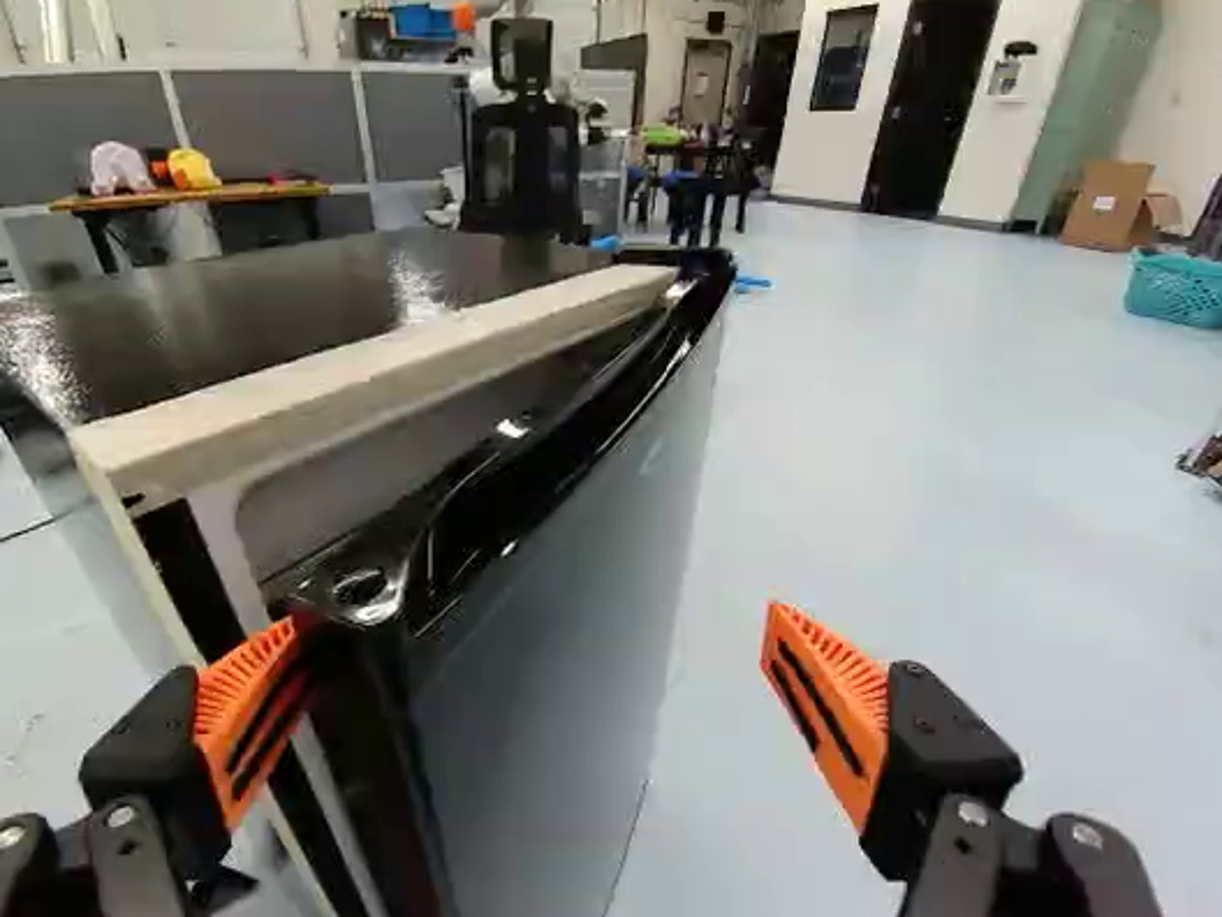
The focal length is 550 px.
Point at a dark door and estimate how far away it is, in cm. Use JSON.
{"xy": [929, 100], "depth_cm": 534.4}
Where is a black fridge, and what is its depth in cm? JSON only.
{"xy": [302, 325], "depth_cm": 30.3}
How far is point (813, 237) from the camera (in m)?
5.24
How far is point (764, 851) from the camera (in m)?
0.78
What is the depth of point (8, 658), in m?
1.07
